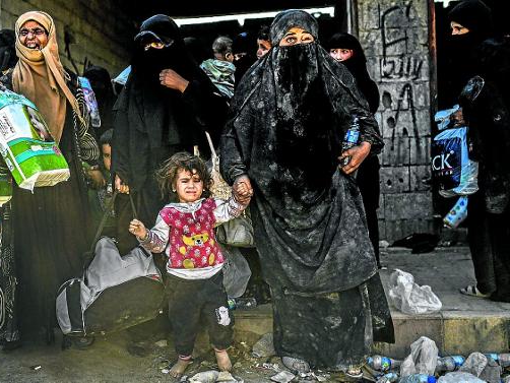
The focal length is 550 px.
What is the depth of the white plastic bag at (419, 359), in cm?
297.4
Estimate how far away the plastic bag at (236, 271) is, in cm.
328.1
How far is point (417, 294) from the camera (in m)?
3.268
